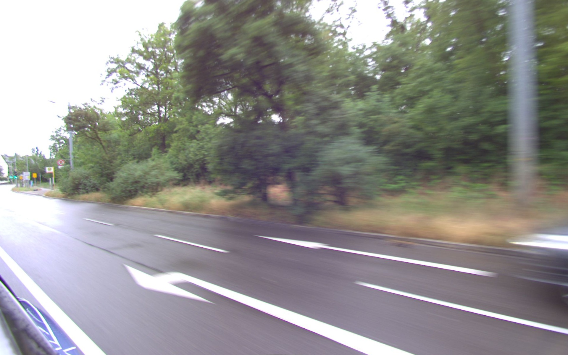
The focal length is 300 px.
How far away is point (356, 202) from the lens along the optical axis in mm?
9862

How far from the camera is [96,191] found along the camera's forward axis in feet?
80.0

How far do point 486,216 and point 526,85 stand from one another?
9.88 feet

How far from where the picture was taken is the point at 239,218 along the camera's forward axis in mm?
10483

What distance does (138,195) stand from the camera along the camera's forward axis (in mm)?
17272

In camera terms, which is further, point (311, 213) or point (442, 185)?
point (442, 185)

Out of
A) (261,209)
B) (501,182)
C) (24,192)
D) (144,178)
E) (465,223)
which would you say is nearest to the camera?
(465,223)

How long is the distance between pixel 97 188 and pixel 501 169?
2640cm

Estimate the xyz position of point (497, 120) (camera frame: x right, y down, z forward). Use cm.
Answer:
(851, -213, 1155)

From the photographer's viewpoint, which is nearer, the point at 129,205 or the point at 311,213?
the point at 311,213

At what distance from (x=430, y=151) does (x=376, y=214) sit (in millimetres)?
7620

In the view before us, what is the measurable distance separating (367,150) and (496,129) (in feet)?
27.5

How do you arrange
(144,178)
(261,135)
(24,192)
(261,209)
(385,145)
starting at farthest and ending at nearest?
1. (24,192)
2. (144,178)
3. (385,145)
4. (261,209)
5. (261,135)

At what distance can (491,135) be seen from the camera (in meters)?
12.4

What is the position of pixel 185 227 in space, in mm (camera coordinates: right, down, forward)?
(-4158, 2174, 12987)

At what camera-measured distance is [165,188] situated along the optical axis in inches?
682

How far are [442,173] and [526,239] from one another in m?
8.09

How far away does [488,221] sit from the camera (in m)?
7.04

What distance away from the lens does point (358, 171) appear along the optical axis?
8.09 metres

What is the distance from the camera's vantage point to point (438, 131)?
1300 cm

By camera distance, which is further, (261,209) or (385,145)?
(385,145)

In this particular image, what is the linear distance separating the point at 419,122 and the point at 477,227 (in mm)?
8238

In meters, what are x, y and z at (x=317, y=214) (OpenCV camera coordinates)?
(1.21, 1.16, 9.32)
